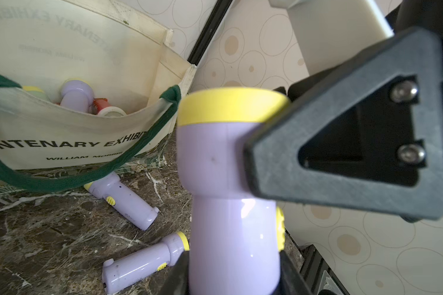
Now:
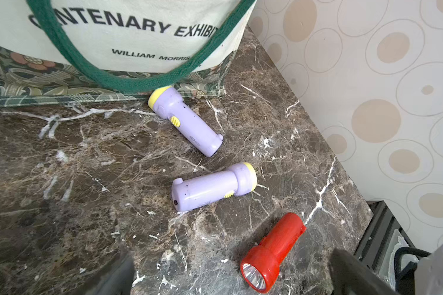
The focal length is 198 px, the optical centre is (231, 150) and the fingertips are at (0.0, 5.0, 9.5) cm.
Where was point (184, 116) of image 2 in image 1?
[120, 195]
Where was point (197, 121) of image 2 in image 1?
[133, 198]
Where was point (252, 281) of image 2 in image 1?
out of view
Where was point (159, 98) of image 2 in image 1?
[94, 182]
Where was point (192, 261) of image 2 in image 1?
out of view
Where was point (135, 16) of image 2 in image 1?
[68, 141]
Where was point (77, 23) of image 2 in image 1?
[13, 148]
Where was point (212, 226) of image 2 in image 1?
out of view
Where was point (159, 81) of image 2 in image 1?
[91, 176]
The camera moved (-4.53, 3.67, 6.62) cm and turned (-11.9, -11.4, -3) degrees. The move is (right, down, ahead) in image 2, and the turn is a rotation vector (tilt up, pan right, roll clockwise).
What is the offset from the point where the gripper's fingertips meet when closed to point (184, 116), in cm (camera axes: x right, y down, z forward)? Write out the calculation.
Match in image 1: (120, 195)
Lens distortion: small, but non-square pixels can throw off triangulation
Depth by eye ≈ 29.3 cm
Right of the camera ≈ -6.9 cm
Down from the camera ≈ -4.6 cm
Offset = (right, down, depth) - fingertips = (-6.9, -4.6, 29.3) - (0.0, 5.0, 9.5) = (-6.9, -9.6, 19.8) cm
Between the fingers? no
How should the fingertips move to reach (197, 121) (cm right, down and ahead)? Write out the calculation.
Match in image 1: (133, 198)
Lens distortion: small, but non-square pixels can throw off triangulation
Depth by eye ≈ 30.0 cm
Right of the camera ≈ -5.1 cm
Down from the camera ≈ -4.1 cm
Offset = (right, down, depth) - fingertips = (-5.1, -4.1, 30.0) - (0.0, 5.0, 9.5) = (-5.1, -9.1, 20.5) cm
Between the fingers? no
